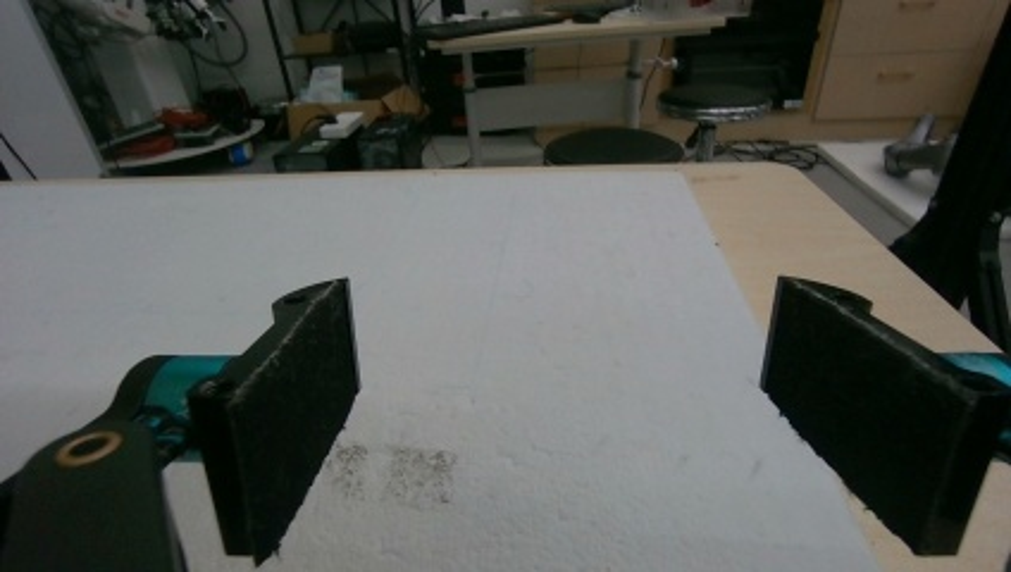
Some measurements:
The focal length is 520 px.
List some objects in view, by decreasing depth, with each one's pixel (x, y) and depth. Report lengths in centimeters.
cardboard box: [313, 44]; 283.7 cm
cardboard box: [385, 94]; 262.4 cm
wooden drawer cabinet: [599, 58]; 238.8 cm
wooden drawer cabinet: [857, 86]; 230.7 cm
wooden desk: [537, 106]; 179.5 cm
black round stool: [706, 106]; 145.5 cm
black round stool: [609, 144]; 123.9 cm
wooden desk: [101, 277]; 31.6 cm

